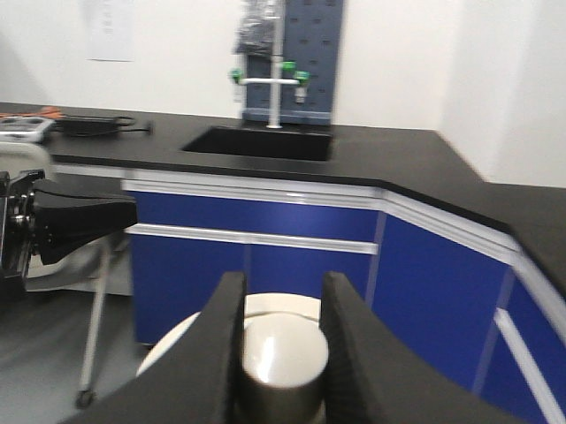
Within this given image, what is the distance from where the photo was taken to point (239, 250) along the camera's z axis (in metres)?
1.374

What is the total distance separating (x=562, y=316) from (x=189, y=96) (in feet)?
5.384

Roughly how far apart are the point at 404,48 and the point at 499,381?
1272mm

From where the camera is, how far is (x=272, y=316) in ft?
0.357

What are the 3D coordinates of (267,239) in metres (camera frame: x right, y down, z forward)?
(-0.046, 0.129, 1.347)

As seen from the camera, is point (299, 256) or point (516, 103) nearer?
point (516, 103)

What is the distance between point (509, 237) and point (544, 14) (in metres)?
0.547

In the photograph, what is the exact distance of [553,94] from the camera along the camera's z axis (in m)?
1.115

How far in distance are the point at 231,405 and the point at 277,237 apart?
1.252 m

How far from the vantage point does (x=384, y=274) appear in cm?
130.1

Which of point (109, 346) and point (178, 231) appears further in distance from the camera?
point (109, 346)

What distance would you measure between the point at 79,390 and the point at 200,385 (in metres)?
1.646

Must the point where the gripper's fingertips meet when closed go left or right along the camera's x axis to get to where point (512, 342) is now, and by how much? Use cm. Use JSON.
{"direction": "right", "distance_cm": 48.2}

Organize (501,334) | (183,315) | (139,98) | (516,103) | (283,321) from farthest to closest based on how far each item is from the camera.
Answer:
1. (139,98)
2. (183,315)
3. (516,103)
4. (501,334)
5. (283,321)

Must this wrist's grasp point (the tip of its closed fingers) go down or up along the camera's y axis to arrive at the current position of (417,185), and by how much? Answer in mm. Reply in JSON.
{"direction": "up", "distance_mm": 62}

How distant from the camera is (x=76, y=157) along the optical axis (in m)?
1.305

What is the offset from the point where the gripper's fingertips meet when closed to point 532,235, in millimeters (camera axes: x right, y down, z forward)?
(511, 46, 778)

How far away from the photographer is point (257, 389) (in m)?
0.101

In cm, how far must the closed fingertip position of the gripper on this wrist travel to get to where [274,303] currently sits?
1.9

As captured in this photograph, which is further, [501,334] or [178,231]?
[178,231]

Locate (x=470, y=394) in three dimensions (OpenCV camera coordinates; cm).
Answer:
(2.9, 3.0, 6.8)

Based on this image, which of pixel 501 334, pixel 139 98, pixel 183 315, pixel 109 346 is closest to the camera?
pixel 501 334

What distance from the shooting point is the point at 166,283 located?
1.456 metres

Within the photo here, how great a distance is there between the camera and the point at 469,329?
108.3cm

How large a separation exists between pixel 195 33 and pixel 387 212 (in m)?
1.163

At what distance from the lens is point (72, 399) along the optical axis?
1415 millimetres

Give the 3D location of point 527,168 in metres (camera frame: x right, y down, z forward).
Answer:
(0.664, -0.081, 1.192)
